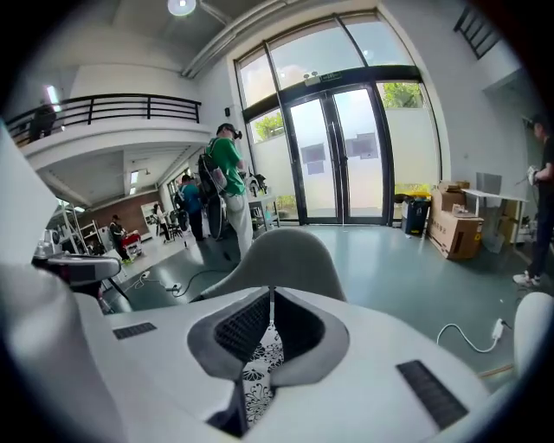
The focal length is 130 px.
From where the picture was taken, the spot at pixel (338, 117) is about one hundred sixty centimetres away.
The spot at pixel (267, 162) lies at a distance from the spot at pixel (338, 117) of about one hundred fifty-four centimetres.
Relative to the camera, the spot at pixel (284, 191) sits at a depth of two hundred fifty-five centimetres.
Along the camera's viewing axis, the spot at pixel (267, 136) is two hundred twenty-nine centimetres out.
In this image, the depth of the spot at pixel (375, 201) is roughly one hundred seventy-nine centimetres.
In this image, the depth of the spot at pixel (264, 126) is roughly two hundred twenty-four centimetres.
